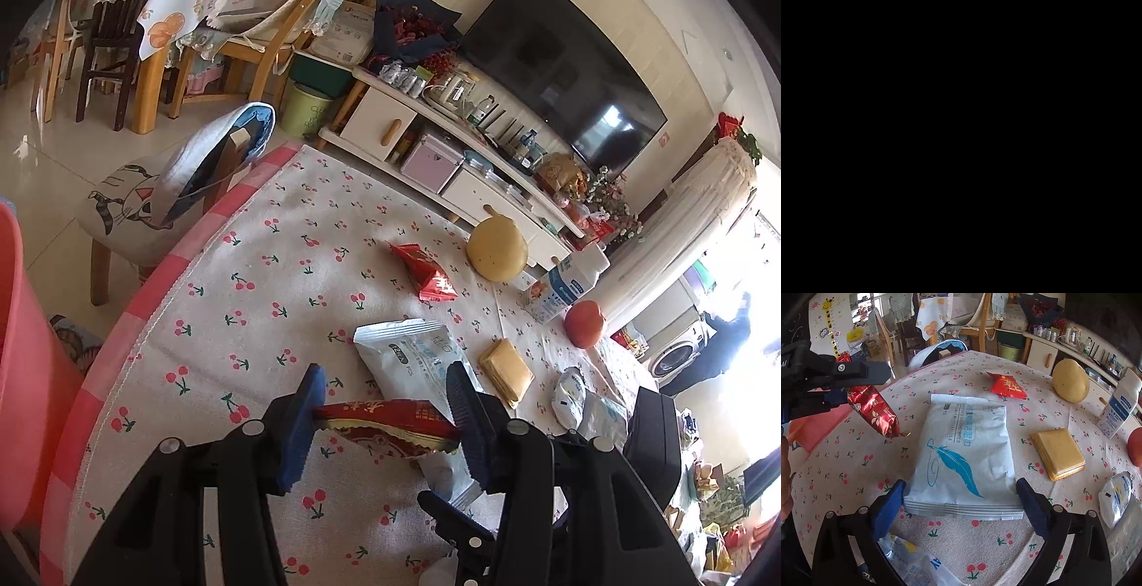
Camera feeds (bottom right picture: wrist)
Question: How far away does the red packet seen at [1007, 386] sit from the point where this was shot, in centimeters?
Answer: 17.8 centimeters

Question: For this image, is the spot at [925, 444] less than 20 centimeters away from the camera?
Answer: Yes

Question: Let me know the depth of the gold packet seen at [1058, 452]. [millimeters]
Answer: 123 millimeters

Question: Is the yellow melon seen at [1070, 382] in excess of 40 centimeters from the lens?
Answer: No

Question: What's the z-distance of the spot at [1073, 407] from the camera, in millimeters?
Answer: 187 millimeters

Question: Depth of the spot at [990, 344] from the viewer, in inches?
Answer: 49.4 inches

